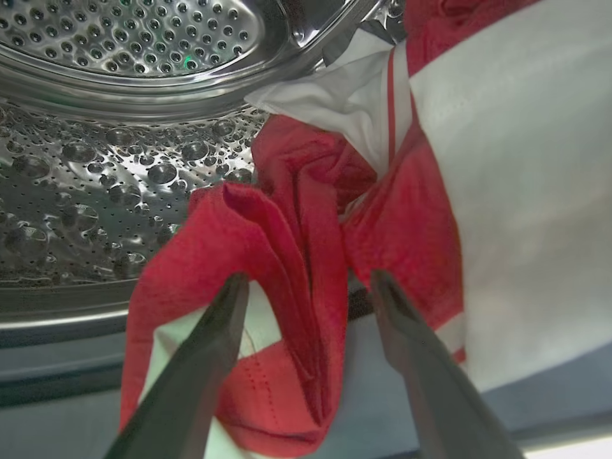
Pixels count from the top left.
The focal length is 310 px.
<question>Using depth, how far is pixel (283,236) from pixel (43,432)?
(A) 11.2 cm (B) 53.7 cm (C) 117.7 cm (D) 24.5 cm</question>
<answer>A</answer>
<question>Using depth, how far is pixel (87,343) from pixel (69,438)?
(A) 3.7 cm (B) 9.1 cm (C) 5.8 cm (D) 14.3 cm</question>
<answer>A</answer>
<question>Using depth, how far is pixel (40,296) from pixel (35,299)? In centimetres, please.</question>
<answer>0.3 cm</answer>
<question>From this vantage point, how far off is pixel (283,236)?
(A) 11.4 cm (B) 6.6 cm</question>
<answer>A</answer>
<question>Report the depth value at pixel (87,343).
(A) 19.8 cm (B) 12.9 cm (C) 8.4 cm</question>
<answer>B</answer>
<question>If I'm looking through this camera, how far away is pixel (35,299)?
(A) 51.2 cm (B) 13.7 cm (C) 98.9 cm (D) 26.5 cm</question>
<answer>B</answer>
